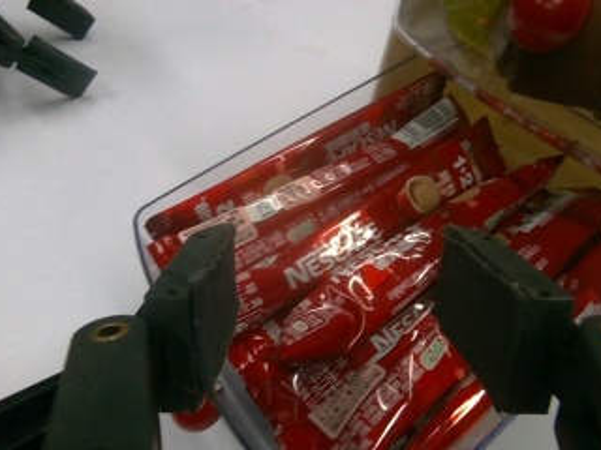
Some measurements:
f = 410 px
Query: Depth check: which is nearer the camera, the sachets at <316, 188> or the spot at pixel <511, 152>?
Result: sachets at <316, 188>
Query: Going by depth from the camera, is the spot at pixel <491, 407> the nearer one relative to the spot at pixel <70, 145>? Write 1 for yes and 0 for no.
Result: 1
Query: At what distance from the camera does the spot at pixel <15, 259> appear (centimetres)? A rough figure will do.
Result: 19
Query: Is the spot at pixel <100, 182> nearer to the point the photo was taken from than the spot at pixel <325, 220>? Write 1 for yes and 0 for no.
Result: 0
Query: Work out how far the spot at pixel <344, 269> is from the camera's viewpoint. [centimetres] A rough figure will do.
Result: 14
